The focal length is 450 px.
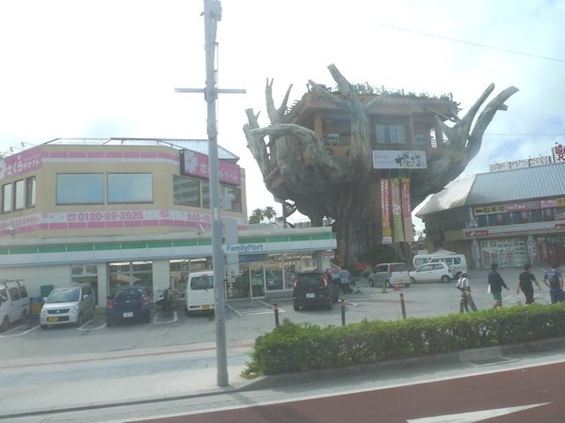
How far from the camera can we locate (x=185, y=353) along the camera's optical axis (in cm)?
1211

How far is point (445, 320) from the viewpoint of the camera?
9.12 m

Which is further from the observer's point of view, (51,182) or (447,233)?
(447,233)

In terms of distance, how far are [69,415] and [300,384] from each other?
149 inches

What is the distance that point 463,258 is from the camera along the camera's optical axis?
1431 inches

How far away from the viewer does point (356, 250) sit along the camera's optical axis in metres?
45.2

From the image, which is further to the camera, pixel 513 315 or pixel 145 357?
pixel 145 357

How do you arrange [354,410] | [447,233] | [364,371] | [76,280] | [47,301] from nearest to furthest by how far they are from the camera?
[354,410] → [364,371] → [47,301] → [76,280] → [447,233]

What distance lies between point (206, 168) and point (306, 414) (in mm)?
24327

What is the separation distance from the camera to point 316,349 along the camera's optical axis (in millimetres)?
8242

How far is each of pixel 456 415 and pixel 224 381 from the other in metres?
3.97

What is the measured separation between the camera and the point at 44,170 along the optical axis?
2445cm

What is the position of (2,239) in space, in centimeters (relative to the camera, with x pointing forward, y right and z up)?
(2422, -1491, -148)

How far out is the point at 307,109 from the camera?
43562mm

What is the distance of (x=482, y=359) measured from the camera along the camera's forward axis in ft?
29.2

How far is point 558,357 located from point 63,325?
1722cm

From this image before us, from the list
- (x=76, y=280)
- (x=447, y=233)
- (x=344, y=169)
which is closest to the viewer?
(x=76, y=280)

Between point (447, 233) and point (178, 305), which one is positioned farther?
point (447, 233)

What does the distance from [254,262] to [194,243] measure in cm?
387

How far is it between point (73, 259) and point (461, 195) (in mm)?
43838

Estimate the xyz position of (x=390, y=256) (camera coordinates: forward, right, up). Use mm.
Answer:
(42969, 10183, -4224)

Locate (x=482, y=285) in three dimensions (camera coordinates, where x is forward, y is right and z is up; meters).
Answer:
(28.69, 12.62, -4.66)

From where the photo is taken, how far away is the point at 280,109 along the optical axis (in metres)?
44.5
